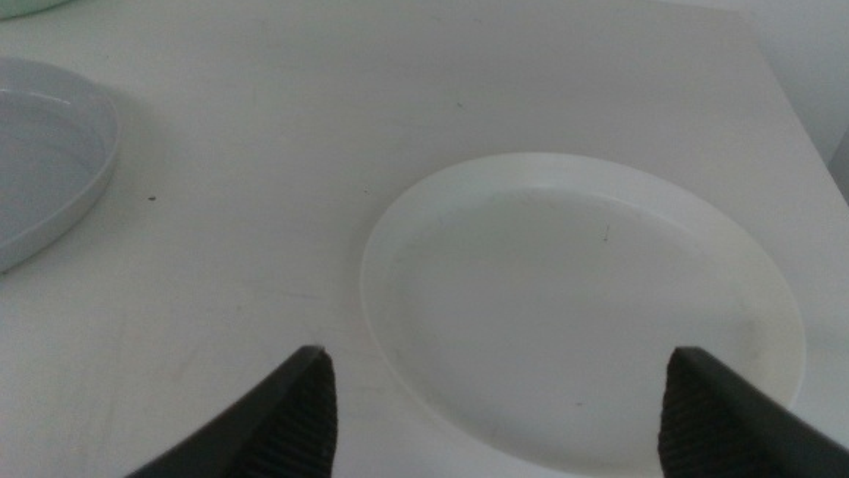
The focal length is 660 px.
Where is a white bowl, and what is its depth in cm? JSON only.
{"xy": [587, 302], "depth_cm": 30.3}
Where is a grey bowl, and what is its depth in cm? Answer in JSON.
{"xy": [37, 156], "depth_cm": 34.5}
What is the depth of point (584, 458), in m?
0.241
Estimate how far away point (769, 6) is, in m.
0.605
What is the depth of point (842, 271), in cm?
34.1
